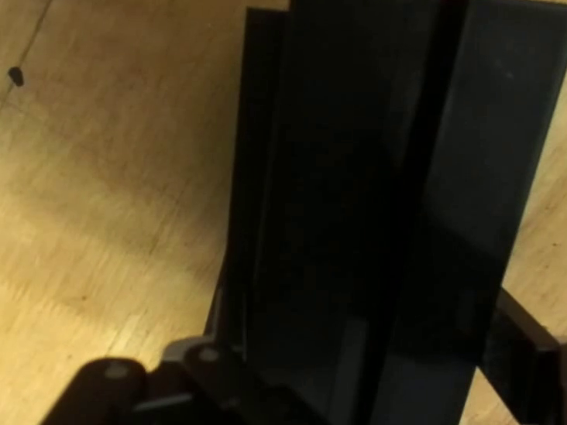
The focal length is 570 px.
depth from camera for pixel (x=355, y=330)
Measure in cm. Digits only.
15
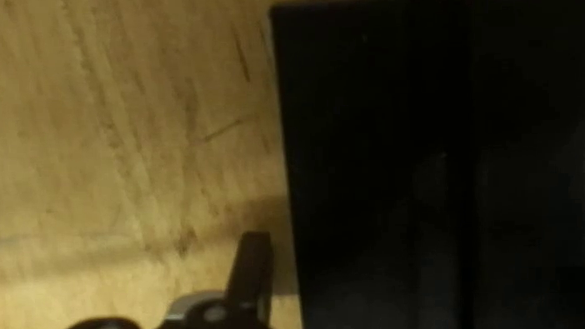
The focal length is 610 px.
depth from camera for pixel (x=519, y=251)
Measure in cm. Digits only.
13
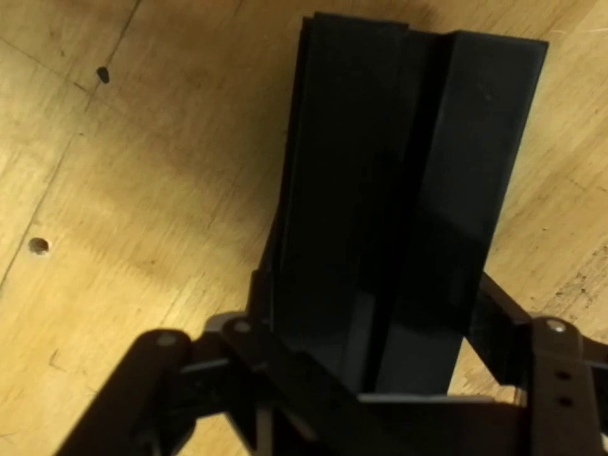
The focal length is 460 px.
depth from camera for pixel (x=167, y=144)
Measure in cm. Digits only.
21
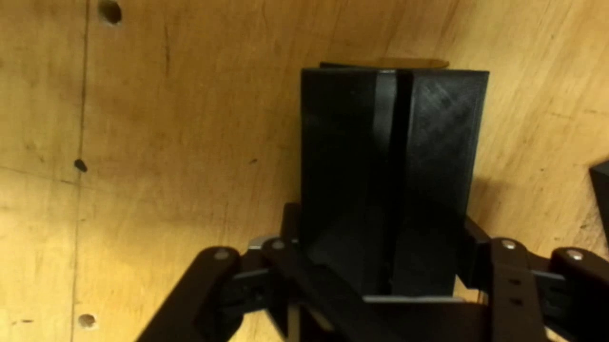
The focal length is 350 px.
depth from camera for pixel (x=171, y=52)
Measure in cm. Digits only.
15
